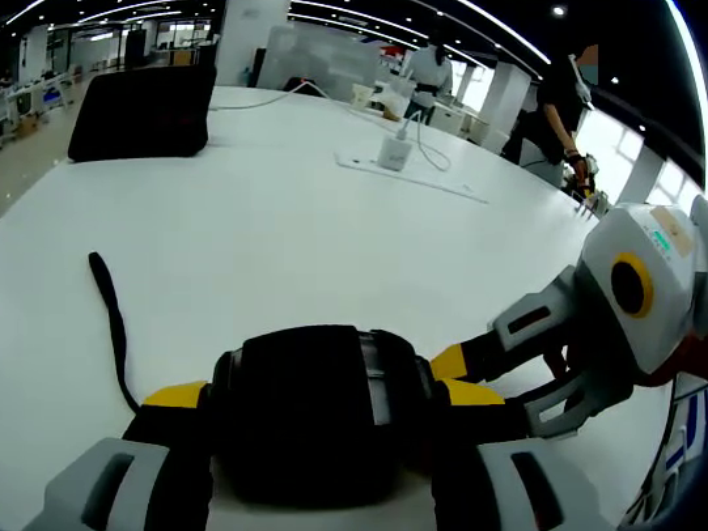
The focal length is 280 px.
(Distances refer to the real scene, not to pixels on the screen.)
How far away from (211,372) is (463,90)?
700.5 cm

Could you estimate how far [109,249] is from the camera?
6.76 inches

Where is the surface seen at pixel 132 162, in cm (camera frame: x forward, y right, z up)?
(27.2, -30.3, 14.2)

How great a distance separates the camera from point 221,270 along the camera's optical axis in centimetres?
19.9

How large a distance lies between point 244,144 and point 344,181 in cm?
17.7

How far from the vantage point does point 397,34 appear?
446.0 cm

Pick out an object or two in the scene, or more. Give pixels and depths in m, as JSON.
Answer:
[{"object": "black tape measure", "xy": [313, 441], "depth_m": 0.063}]

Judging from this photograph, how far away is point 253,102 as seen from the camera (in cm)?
60.5

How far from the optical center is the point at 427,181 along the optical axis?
1.527 ft

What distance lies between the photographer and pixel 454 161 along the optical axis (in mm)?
659

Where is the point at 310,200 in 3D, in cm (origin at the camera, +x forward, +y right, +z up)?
(30.7, -4.9, 7.4)

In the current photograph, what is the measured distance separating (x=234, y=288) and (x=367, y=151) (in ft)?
1.312

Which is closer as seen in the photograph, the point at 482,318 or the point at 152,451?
the point at 152,451

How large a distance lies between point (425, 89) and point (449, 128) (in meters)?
1.029

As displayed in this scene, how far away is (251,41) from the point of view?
10.425 feet

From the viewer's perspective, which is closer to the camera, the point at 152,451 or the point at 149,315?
the point at 152,451

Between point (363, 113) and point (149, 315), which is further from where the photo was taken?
point (363, 113)

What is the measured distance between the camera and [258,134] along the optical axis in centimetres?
43.1
